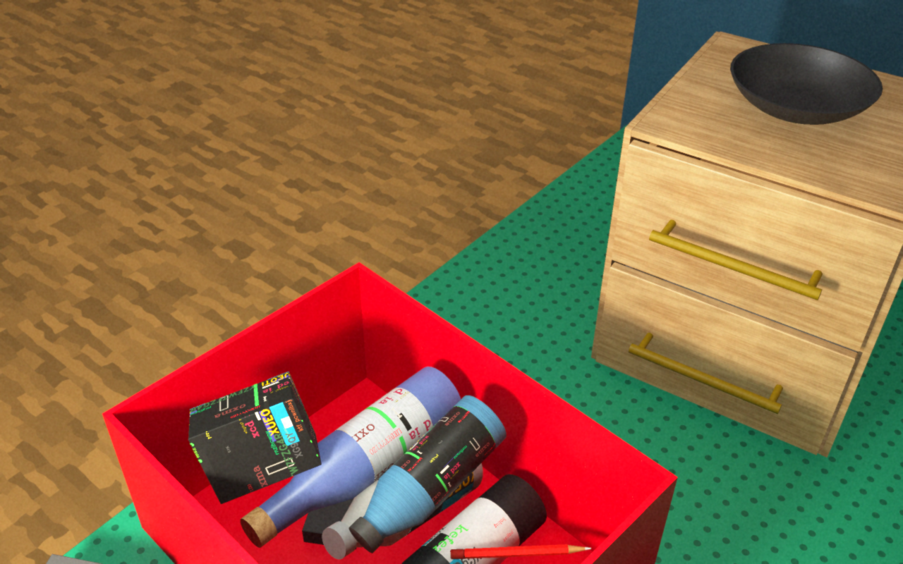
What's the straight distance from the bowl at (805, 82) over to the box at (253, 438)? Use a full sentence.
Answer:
The estimated distance from the box at (253, 438) to the bowl at (805, 82) is 66.4 cm.
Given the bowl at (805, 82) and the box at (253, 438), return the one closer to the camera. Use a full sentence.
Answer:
Of the two, the bowl at (805, 82) and the box at (253, 438), the one nearest the camera is the box.
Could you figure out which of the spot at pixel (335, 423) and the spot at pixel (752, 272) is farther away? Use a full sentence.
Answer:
Between the spot at pixel (335, 423) and the spot at pixel (752, 272), the object deeper in the scene is the spot at pixel (335, 423).
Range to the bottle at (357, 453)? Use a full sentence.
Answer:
As far as I can tell, the bottle at (357, 453) is 83.5 cm from the camera.
